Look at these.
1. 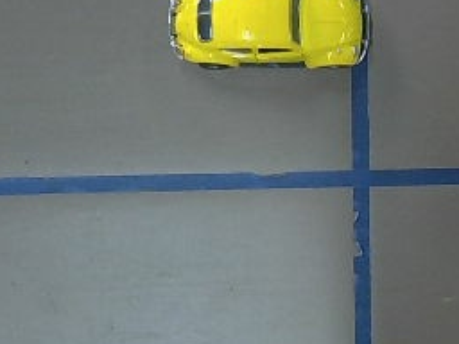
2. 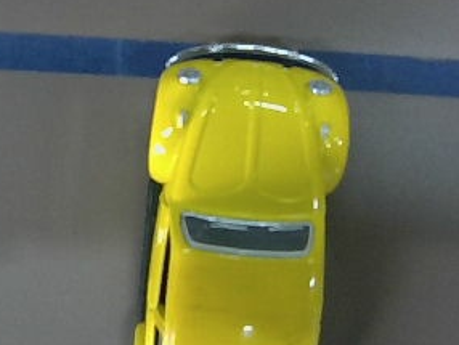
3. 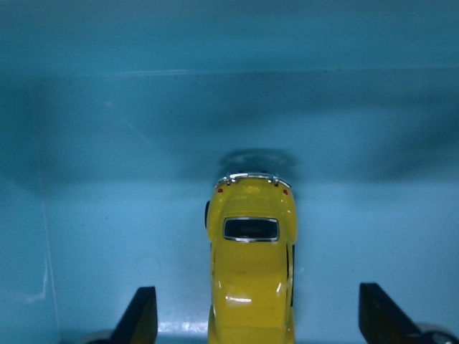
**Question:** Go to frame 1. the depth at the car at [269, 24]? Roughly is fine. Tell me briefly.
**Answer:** Its depth is about 457 mm.

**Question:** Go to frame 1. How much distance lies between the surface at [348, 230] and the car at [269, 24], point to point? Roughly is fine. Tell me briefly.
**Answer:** About 130 mm, straight-line.

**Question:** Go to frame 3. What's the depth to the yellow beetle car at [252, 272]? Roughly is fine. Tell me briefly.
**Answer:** About 160 mm.

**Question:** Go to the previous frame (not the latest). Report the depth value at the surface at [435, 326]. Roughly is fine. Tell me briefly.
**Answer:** Its depth is about 218 mm.

